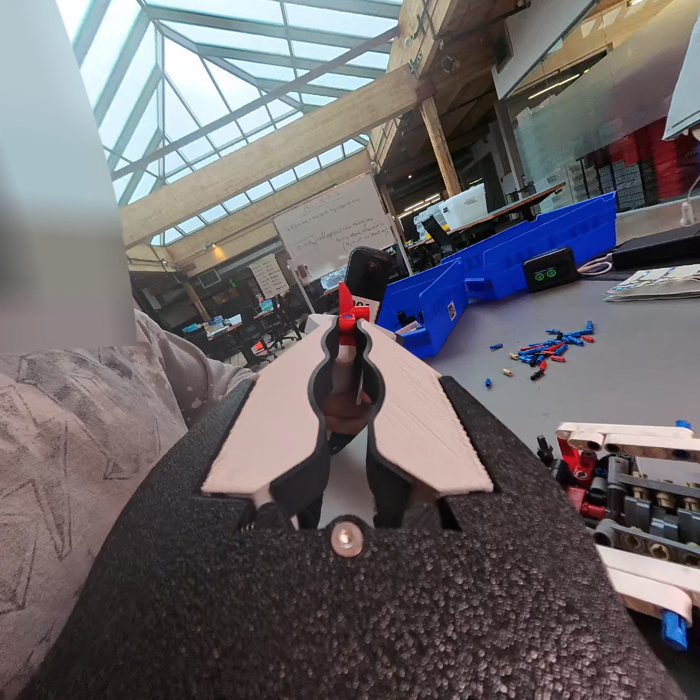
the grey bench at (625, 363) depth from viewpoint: 0.27 m.
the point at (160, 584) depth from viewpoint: 0.05 m.
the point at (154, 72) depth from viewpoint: 4.76 m.
